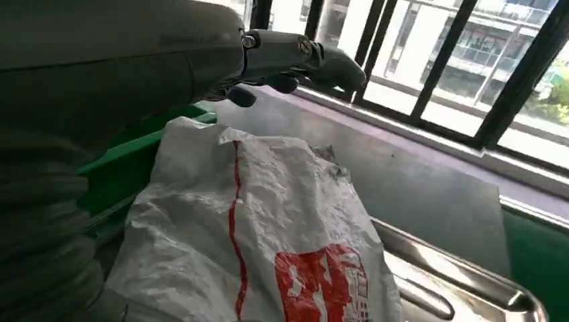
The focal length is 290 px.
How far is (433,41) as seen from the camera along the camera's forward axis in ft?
3.031

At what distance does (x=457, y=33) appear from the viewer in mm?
881

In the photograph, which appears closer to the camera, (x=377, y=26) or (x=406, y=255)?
(x=406, y=255)

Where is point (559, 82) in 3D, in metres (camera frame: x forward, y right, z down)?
(0.842, 0.805, -0.235)

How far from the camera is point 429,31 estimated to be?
3.010ft

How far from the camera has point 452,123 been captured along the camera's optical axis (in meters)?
1.011

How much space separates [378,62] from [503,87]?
0.390m

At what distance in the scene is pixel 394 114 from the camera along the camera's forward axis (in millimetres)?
1056

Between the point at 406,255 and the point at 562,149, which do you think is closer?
the point at 406,255

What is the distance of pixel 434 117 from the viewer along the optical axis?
1.026 m

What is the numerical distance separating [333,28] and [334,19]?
0.030m

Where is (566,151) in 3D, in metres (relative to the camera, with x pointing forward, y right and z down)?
(0.901, 0.883, -0.036)

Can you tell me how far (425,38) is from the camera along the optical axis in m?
0.930

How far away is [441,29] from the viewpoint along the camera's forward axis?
0.901 meters

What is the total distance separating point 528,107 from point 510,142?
0.118 m

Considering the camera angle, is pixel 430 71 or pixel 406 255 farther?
pixel 430 71

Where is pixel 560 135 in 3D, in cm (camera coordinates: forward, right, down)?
(89.3, 85.7, -8.6)

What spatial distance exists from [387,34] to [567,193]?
72.8cm

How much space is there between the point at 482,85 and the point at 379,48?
34.7cm

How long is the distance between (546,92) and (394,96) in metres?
0.428

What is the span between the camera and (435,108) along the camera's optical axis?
1.014 m
